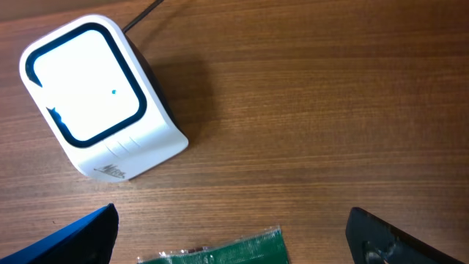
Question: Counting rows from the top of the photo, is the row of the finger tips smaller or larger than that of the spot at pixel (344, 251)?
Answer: Smaller

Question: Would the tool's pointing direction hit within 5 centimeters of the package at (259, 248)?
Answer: No

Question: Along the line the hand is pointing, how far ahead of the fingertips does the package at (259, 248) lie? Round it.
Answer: 0.08 meters

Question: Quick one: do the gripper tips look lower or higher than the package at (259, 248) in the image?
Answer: Higher

